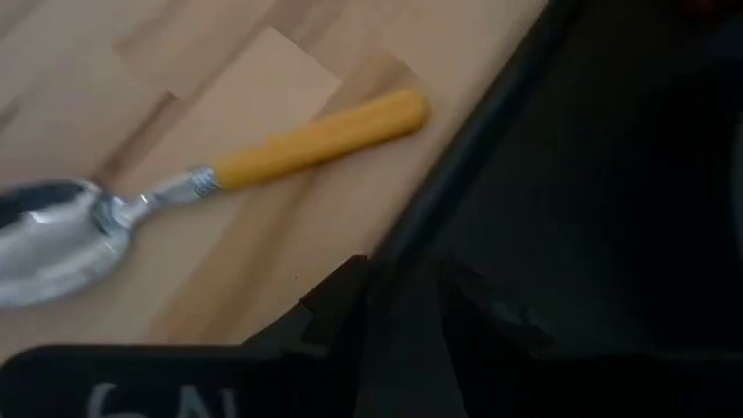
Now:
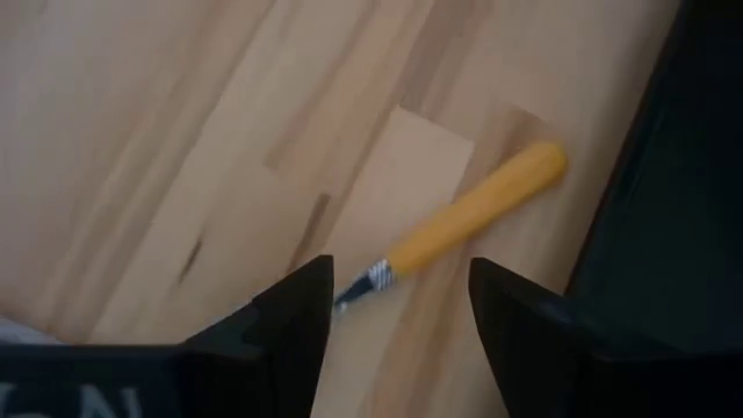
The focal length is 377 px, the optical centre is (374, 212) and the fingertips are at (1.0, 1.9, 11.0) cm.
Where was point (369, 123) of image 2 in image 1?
[236, 36]
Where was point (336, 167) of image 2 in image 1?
[190, 70]
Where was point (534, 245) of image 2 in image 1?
[384, 188]
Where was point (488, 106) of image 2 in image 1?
[363, 48]
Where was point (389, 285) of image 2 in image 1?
[212, 195]
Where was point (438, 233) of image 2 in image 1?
[280, 153]
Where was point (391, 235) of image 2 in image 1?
[235, 147]
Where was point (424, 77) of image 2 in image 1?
[304, 6]
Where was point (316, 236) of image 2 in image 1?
[150, 131]
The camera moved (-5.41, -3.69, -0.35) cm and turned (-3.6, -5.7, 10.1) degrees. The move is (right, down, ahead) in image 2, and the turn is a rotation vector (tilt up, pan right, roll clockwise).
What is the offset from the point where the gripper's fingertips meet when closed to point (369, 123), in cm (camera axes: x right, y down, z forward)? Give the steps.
Same point in image 1: (236, 36)
Lens distortion: small
Corrected for the turn = (236, 36) rotated by (3.6, 5.7, -10.1) degrees = (243, 37)
Shift in x = 243 - 369 = -126 px
Pixels from centre = 243 - 374 = -131 px
Depth = (focal length * move right - pixels from centre * move ahead) / shift = (377 * (-5.41) - (-131) * (-0.35)) / (-126) = (-2039.57 - 45.85) / (-126) = -2085.42 / (-126) = 16.6 cm
Right of the camera = (x - centre x) * depth / focal length = (369 - 374) * 16.6 / 377 = -0.2 cm
Down from the camera = (y - centre y) * depth / focal length = (123 - 212) * 16.6 / 377 = -3.9 cm
From the fingertips = (right, down, depth) - fingertips = (-0.2, -3.9, 16.6) - (1.0, 1.9, 11.0) = (-1.2, -5.8, 5.6) cm
Between the fingers? no
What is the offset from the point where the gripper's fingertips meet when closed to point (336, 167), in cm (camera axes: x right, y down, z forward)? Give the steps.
Same point in image 1: (190, 70)
Lens distortion: small
Corrected for the turn = (190, 70) rotated by (3.6, 5.7, -10.1) degrees = (208, 80)
Shift in x = 208 - 336 = -128 px
Pixels from centre = 208 - 374 = -166 px
Depth = (focal length * move right - pixels from centre * move ahead) / shift = (377 * (-5.41) - (-166) * (-0.35)) / (-128) = (-2039.57 - 58.1) / (-128) = -2097.67 / (-128) = 16.4 cm
Right of the camera = (x - centre x) * depth / focal length = (336 - 374) * 16.4 / 377 = -1.7 cm
Down from the camera = (y - centre y) * depth / focal length = (167 - 212) * 16.4 / 377 = -2.0 cm
From the fingertips = (right, down, depth) - fingertips = (-1.7, -2.0, 16.4) - (1.0, 1.9, 11.0) = (-2.7, -3.9, 5.4) cm
Between the fingers? no
